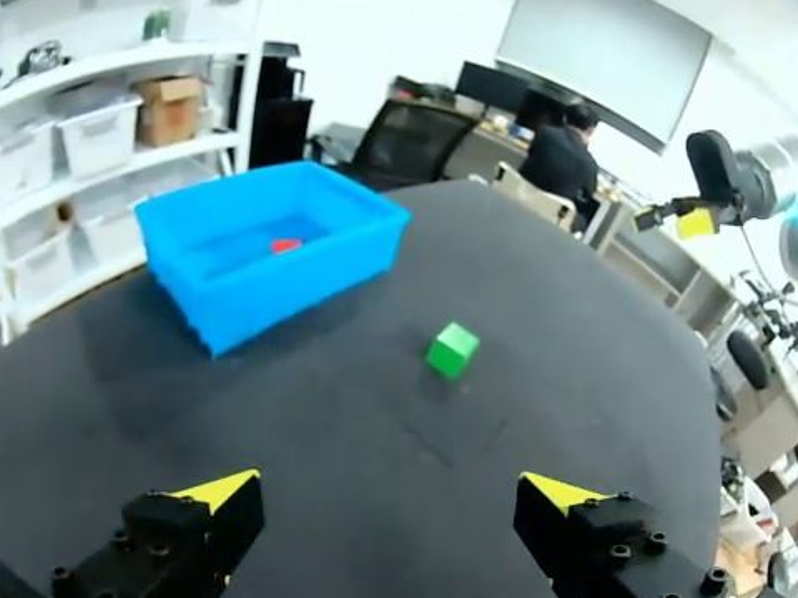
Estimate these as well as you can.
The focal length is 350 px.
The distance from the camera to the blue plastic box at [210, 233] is 33 centimeters.
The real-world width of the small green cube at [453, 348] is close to 3 centimeters.
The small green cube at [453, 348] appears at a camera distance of 28 centimeters.
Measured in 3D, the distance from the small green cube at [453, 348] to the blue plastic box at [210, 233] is 28 centimeters.
